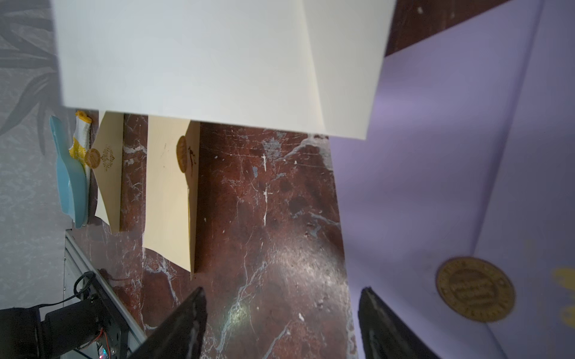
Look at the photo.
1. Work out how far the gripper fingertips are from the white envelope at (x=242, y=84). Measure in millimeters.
86 mm
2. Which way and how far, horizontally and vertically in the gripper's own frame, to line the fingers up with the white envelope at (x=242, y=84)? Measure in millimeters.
Left: 13 mm and up: 85 mm
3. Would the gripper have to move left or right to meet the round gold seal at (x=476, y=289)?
Right
